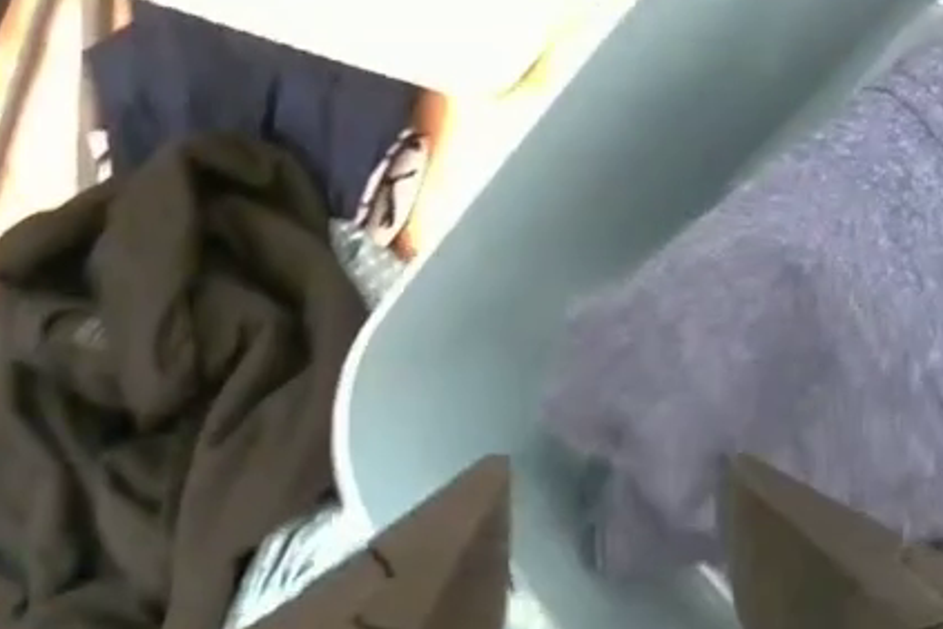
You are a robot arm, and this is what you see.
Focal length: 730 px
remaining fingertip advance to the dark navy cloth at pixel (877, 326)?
Around 0.067 m
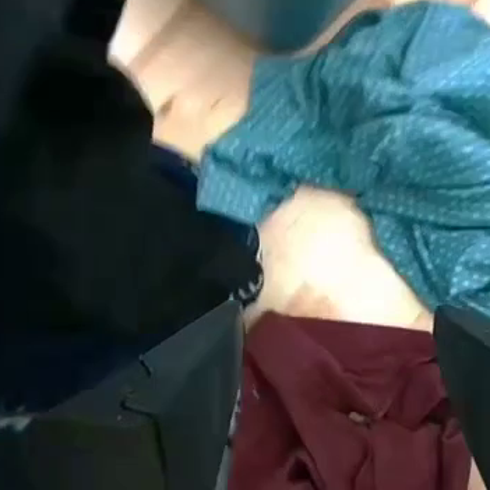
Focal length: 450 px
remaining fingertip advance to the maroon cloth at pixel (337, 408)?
Around 0.176 m
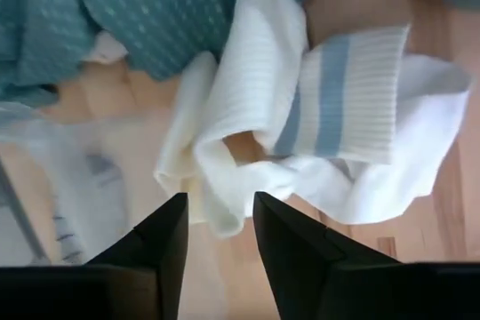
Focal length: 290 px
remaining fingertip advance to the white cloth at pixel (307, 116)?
Around 0.083 m
